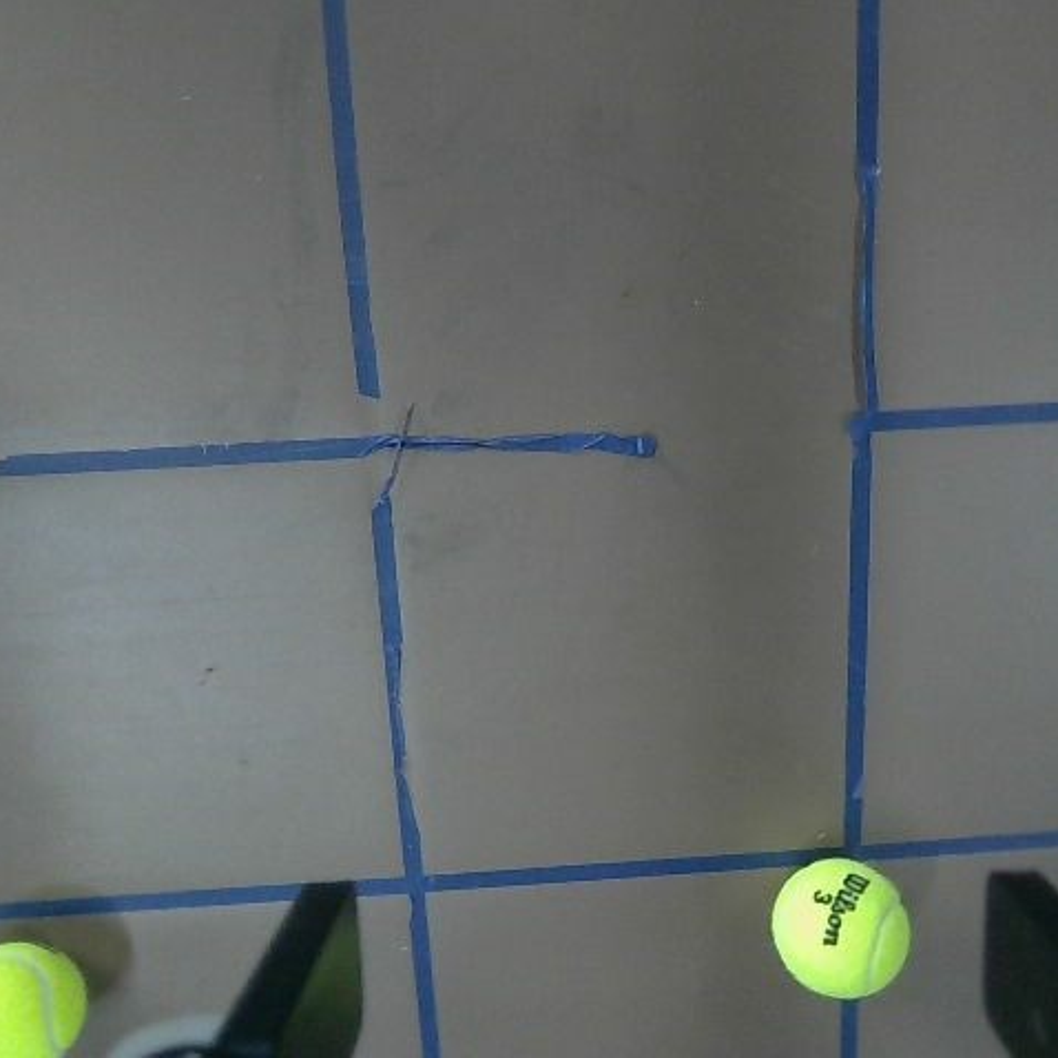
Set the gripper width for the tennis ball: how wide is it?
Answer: 7 cm
